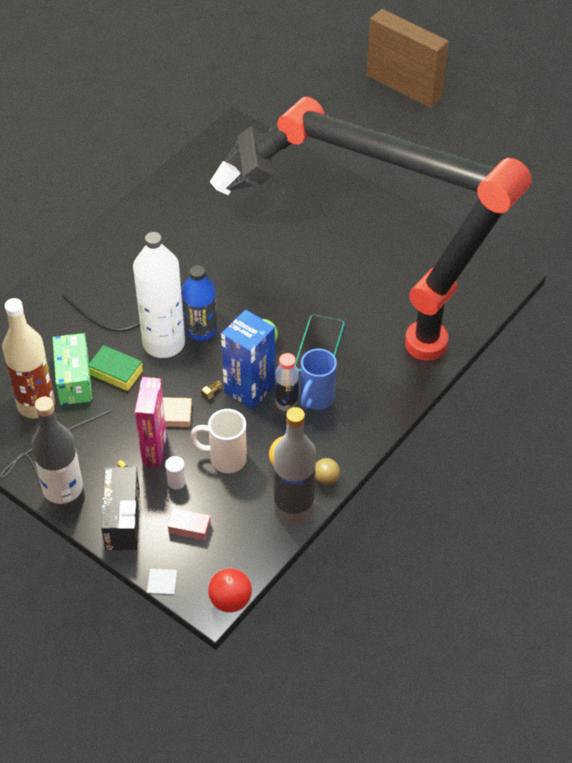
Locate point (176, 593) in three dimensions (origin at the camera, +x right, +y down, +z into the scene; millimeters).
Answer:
(-199, 386, 2529)

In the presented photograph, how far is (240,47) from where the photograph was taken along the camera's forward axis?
4643 millimetres

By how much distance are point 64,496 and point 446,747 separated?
3.736 feet

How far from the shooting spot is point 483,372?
380.4cm

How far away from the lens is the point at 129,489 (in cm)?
257.2

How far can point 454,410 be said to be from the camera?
372.5 centimetres

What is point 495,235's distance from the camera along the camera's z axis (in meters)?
4.121

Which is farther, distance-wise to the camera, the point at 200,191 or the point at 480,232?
the point at 200,191

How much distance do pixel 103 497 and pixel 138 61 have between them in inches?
94.64

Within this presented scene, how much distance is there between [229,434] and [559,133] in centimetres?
214.6

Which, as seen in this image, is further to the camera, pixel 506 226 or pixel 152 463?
pixel 506 226

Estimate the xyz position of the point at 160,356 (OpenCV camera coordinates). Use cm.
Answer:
(-25.8, -5.1, 286.0)

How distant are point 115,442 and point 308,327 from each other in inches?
18.94

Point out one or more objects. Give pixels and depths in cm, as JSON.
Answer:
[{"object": "bolt", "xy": [211, 390], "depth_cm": 278.1}, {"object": "tile", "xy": [161, 581], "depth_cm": 254.1}]

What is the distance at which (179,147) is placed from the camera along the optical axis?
4.346 meters

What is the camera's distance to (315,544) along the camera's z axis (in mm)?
3470

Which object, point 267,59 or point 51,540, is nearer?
point 51,540

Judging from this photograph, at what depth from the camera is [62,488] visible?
8.399 ft
